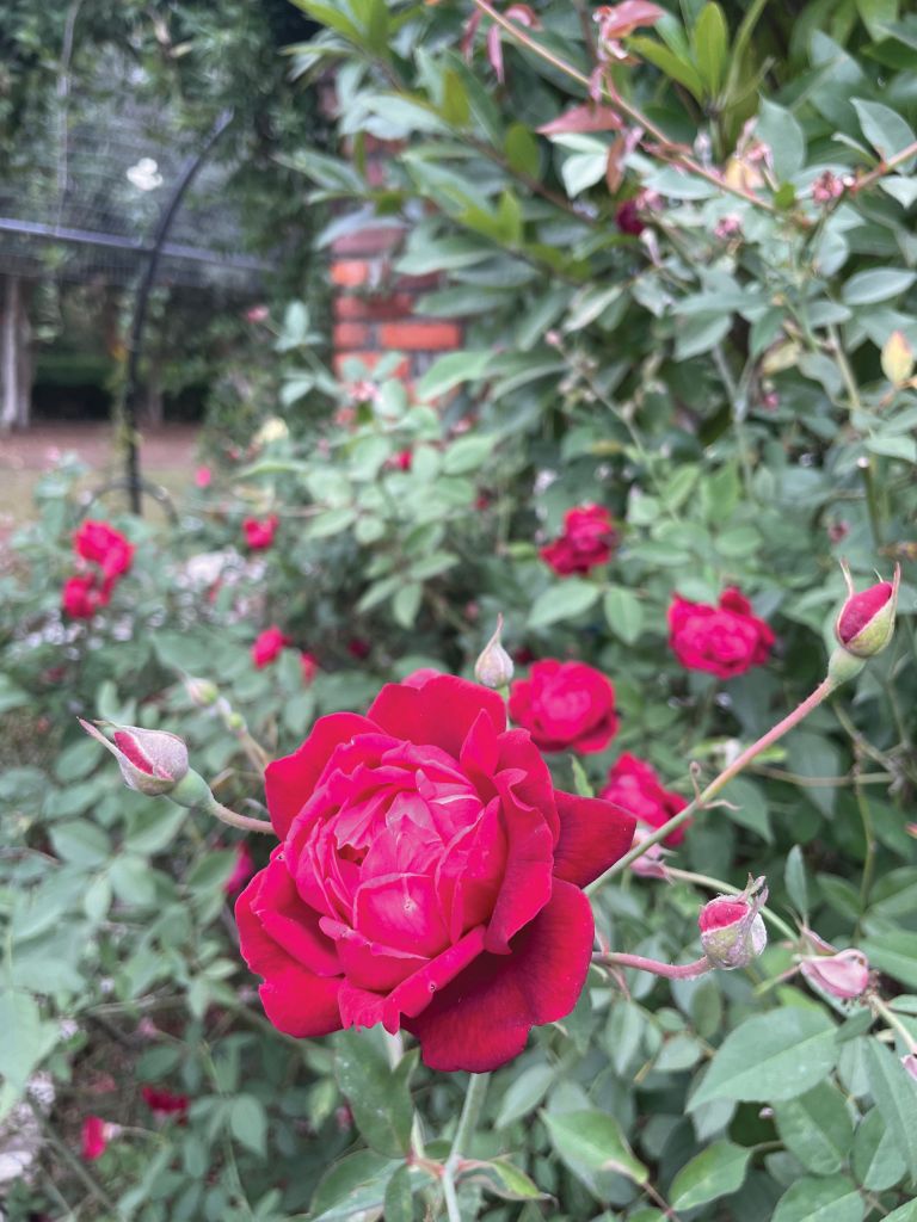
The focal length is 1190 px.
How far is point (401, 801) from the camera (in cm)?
26.8
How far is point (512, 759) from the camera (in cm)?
26.8
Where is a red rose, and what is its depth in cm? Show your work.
Position in the image: (426, 876)
Opposite edges: (426, 1063), (453, 678)
Size in pixels = sqrt((453 - 426)^2 + (1063 - 678)^2) = 386 px
True size: about 8.5 cm
Distance from the camera = focal length * true size / size in pixels = 1190 * 8.5 / 386 = 26.2 cm
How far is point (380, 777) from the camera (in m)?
0.268
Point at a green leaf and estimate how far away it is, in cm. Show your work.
Position in the image: (770, 1057)
Opposite edges: (689, 1103), (834, 1029)
Size in pixels = sqrt((834 - 689)^2 + (1103 - 1029)^2) = 163 px
True size: about 4.5 cm
Distance from the camera = focal length * true size / size in pixels = 1190 * 4.5 / 163 = 32.9 cm
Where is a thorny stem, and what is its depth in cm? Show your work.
Position in the image: (726, 776)
Opposite edges: (592, 893), (830, 678)
Size in pixels = sqrt((830 - 592)^2 + (893 - 678)^2) = 321 px
True size: about 7.8 cm
Distance from the camera = focal length * true size / size in pixels = 1190 * 7.8 / 321 = 28.9 cm
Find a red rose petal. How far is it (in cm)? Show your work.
Position in the image: (510, 991)
Opposite edges: (429, 1067), (591, 913)
Size in pixels = sqrt((591 - 429)^2 + (1067 - 913)^2) = 224 px
True size: about 4.8 cm
Distance from the camera = focal length * true size / size in pixels = 1190 * 4.8 / 224 = 25.5 cm
